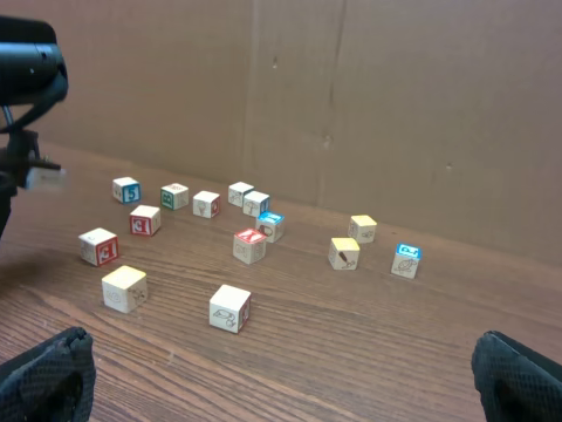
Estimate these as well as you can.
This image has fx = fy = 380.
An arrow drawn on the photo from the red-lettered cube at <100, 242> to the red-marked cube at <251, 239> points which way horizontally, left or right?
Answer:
right
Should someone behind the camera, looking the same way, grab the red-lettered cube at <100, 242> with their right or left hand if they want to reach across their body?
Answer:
right
